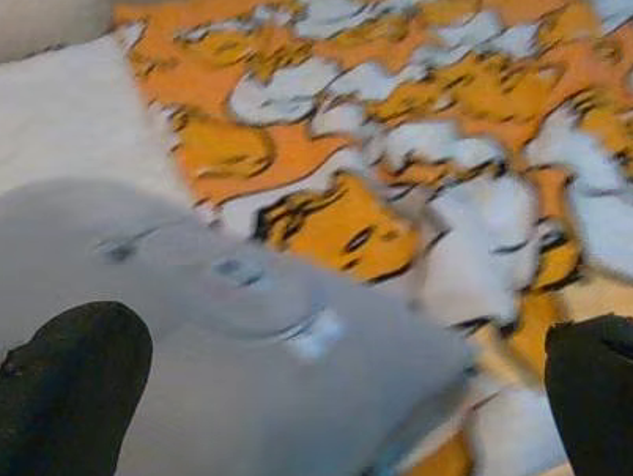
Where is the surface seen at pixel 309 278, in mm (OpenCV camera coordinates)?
(-3, 17, 273)

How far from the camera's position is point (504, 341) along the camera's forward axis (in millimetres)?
339

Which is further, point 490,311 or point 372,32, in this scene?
point 372,32

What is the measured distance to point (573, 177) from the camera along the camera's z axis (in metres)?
0.505

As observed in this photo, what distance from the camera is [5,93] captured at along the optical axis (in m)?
0.825

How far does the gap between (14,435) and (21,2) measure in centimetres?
103.7

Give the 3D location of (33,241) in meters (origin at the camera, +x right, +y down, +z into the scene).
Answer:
(-0.110, 0.002, 0.249)

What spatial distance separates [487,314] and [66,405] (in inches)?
12.32

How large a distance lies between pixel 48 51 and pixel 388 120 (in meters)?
0.581

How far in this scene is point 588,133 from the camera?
56.5 cm

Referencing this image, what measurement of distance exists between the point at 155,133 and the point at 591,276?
1.479 ft

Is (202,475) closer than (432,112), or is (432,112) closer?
(202,475)

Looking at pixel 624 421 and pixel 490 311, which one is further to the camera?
pixel 490 311

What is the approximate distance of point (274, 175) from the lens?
0.559m

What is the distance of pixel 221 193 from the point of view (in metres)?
0.547

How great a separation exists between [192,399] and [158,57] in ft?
2.454

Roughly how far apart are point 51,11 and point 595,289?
0.871 meters

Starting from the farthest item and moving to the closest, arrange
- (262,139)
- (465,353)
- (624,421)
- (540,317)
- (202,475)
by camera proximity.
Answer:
(262,139) → (540,317) → (465,353) → (202,475) → (624,421)

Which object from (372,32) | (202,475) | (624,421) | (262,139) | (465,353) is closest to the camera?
(624,421)

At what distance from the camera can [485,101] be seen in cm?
65.8

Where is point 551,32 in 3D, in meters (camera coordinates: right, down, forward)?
(0.280, -0.243, 0.807)

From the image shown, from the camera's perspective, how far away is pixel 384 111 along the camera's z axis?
654 mm

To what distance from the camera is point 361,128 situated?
622 mm
